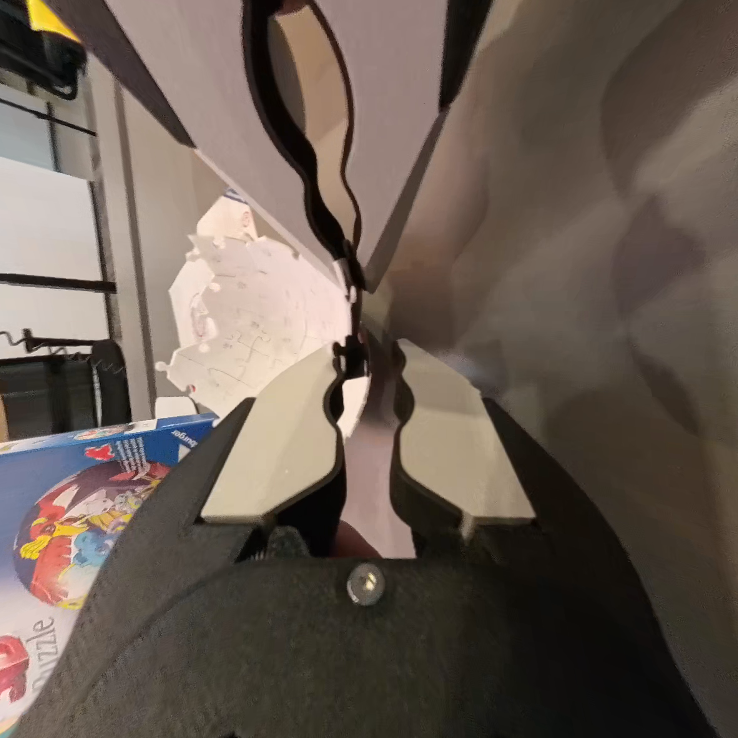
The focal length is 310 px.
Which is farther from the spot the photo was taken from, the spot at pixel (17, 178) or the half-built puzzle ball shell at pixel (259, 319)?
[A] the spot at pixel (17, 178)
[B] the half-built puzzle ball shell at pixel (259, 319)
[A]
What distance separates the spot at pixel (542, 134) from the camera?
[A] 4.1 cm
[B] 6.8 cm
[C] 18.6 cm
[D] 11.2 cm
[D]
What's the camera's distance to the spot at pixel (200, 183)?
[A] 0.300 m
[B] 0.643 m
[A]
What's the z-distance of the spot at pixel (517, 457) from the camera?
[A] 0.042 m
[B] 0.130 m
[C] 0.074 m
[C]
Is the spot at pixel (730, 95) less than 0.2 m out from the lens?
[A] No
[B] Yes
[B]
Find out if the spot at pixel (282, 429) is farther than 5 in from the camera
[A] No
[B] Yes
[A]
